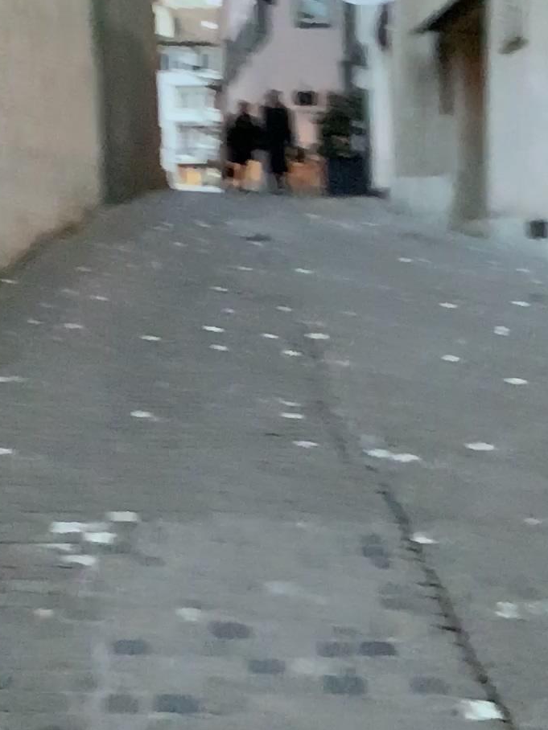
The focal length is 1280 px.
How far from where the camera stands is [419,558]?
4.17 m

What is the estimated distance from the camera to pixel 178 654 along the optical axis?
134 inches

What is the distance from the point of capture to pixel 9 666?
3.28 metres

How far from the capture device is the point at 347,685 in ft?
10.8
